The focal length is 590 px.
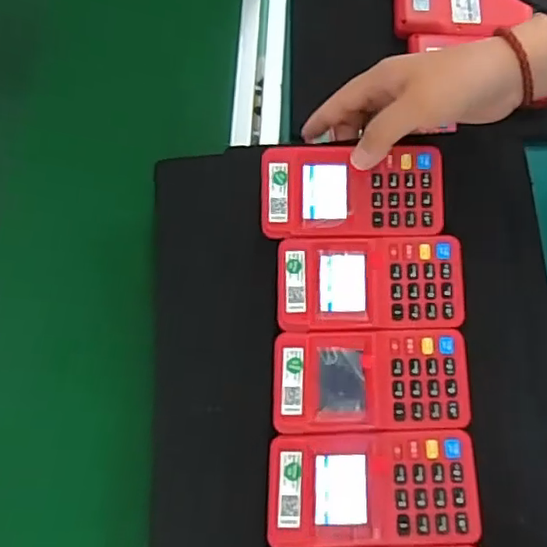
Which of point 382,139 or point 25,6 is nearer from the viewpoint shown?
point 382,139

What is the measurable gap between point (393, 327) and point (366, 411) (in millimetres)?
54

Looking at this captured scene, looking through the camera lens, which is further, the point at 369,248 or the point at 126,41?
the point at 126,41

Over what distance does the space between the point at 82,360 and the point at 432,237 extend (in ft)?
1.270

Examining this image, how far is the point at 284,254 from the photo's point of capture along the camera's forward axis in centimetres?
39.1

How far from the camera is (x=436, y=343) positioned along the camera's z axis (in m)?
0.378

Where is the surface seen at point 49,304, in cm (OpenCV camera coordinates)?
(-21.5, 2.6, 61.3)

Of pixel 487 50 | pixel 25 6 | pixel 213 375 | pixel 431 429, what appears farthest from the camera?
pixel 25 6

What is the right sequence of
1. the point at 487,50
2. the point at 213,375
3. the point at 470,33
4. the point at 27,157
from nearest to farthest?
1. the point at 487,50
2. the point at 213,375
3. the point at 470,33
4. the point at 27,157

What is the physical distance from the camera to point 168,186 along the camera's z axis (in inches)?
16.97

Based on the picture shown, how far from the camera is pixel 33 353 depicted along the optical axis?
1.990 feet

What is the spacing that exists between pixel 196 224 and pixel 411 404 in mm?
191

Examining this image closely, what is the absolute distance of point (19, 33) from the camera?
0.693 m

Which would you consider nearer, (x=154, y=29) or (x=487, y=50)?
(x=487, y=50)

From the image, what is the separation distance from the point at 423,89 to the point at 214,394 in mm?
238

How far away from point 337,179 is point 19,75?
0.515 metres

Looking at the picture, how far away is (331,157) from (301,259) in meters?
0.071

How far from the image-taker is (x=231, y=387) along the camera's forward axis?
0.406m

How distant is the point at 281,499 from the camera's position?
1.204 ft

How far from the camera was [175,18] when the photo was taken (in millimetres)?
690

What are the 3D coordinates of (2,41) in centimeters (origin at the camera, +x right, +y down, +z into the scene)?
(-31.3, -27.2, 69.7)

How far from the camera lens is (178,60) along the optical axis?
2.398ft

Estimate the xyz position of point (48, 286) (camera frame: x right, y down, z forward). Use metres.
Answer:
(-0.216, 0.009, 0.612)
